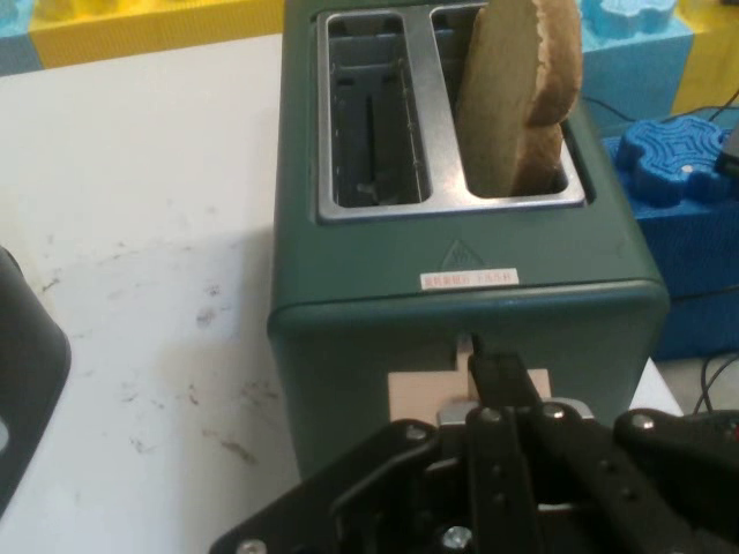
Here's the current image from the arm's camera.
The depth of the toaster at pixel (461, 313) is 212 millimeters.
Relative to the camera, the bread at pixel (519, 92) is deeper than point (508, 495) by 142 millimeters.
Relative to the camera, point (661, 32) is deeper than point (1, 105) by 461 millimeters.
The segment joining the bread at pixel (519, 92) and point (552, 94) has a length of 18 millimeters.
